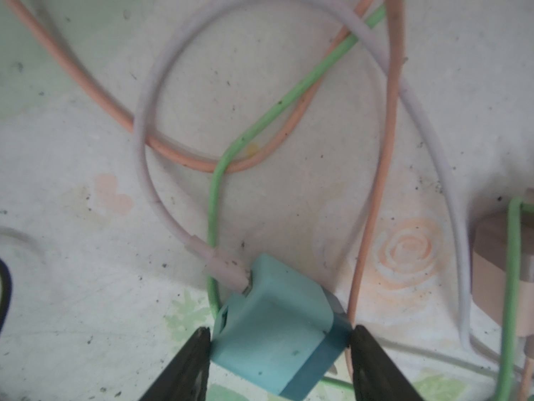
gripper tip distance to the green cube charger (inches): 0.4
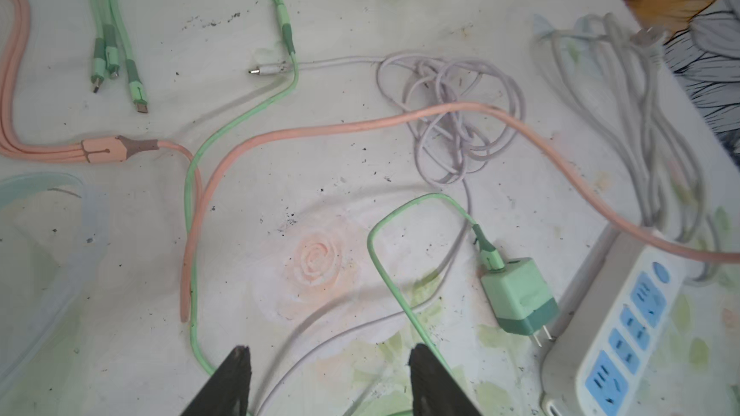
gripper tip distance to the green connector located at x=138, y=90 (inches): 8.2
